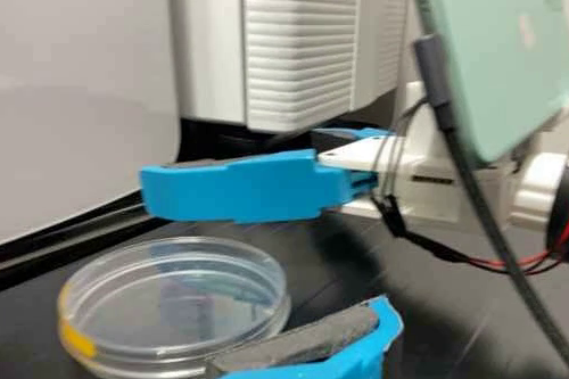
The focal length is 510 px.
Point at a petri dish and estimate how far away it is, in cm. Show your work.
Pixel: (176, 304)
Edge pixels: (60, 337), (287, 289)
Apparent size = sqrt((287 - 60)**2 + (337 - 289)**2) = 232 px
Physical size ~ 8.9 cm
Distance from the camera = focal length * physical size / apparent size = 510 * 8.9 / 232 = 19.6 cm
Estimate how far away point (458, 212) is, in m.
0.223
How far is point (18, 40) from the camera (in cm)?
25.6
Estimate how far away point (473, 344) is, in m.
0.225
